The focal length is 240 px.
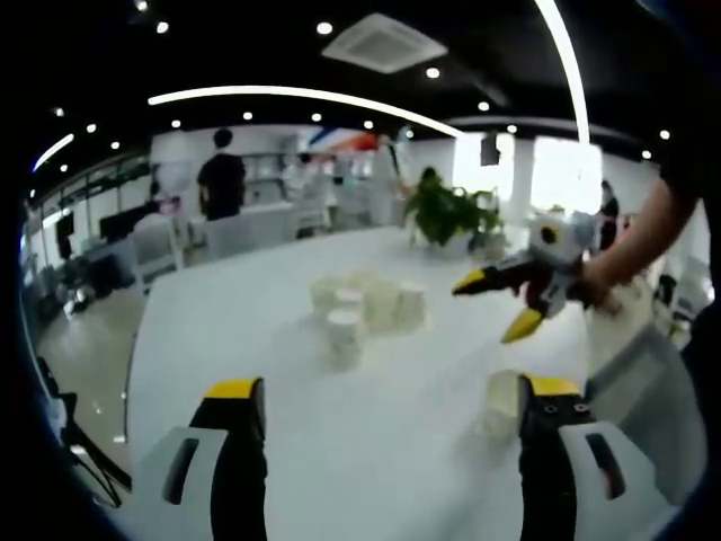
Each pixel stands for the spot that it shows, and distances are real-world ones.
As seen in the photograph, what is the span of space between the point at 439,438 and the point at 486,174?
6260mm

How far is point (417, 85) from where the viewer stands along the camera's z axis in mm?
3213

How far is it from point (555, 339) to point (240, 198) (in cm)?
256.5

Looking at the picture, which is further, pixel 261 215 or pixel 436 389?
pixel 261 215

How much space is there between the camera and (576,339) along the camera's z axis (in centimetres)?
40.7

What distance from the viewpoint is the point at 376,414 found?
284mm

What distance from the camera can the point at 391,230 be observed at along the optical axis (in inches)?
53.70

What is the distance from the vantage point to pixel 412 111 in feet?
14.50

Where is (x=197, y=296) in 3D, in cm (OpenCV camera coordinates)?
(-55.5, 6.0, 55.1)

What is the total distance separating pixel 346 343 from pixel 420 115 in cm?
553.0

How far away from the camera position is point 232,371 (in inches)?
12.80

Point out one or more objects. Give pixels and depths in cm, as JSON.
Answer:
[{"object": "plant", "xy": [448, 211], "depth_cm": 79.1}, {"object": "lone cup", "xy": [501, 404], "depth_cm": 20.8}]

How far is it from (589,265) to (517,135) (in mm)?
6097

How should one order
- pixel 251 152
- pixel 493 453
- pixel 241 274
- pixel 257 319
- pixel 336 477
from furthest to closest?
pixel 251 152
pixel 241 274
pixel 257 319
pixel 493 453
pixel 336 477

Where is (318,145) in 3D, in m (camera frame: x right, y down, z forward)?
(-1.531, -3.015, 4.799)

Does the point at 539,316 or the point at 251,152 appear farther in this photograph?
the point at 251,152

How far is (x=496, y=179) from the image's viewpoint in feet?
16.79

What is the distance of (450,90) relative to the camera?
329.2 cm
